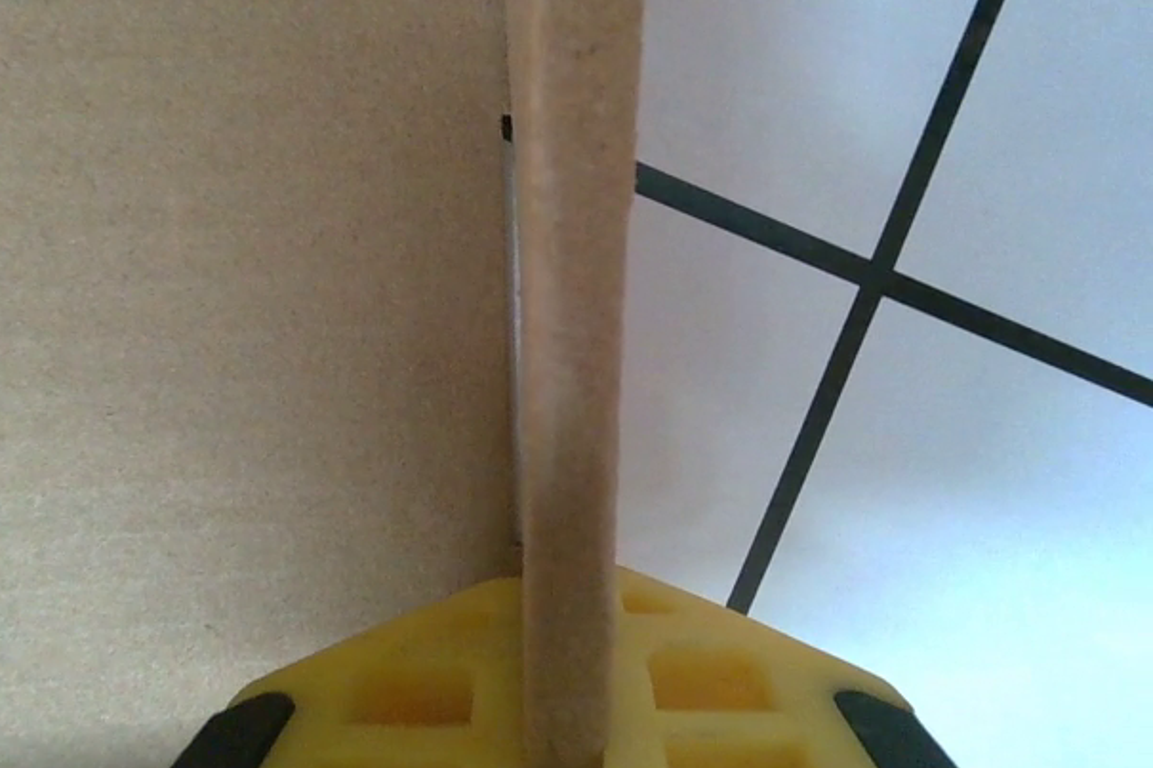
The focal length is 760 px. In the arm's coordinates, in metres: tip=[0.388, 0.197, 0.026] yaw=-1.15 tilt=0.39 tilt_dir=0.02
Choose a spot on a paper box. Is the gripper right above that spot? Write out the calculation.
Paper box: at (222, 252)
Where the gripper would land: (542, 569)
Error right in the image ≈ -0.040 m
Error up in the image ≈ 0.045 m
Image right, in the arm's axes = (cos(yaw), sin(yaw)) = (cos(-1.15), sin(-1.15)) = (0.408, -0.913)
Image up, in the arm's axes = (-sin(yaw), cos(yaw)) = (0.913, 0.408)
Move = error right · image right + error up · image up = -0.040 · (0.408, -0.913) + 0.045 · (0.913, 0.408) = (0.025, 0.055) m
Target = tip + move = (0.388, 0.197) + (0.025, 0.055) = (0.413, 0.252) m
Length of the move = √(0.025² + 0.055²) = 0.060 m
Lined up (within 0.02 m)? 0.060 ≥ 0.02, so no
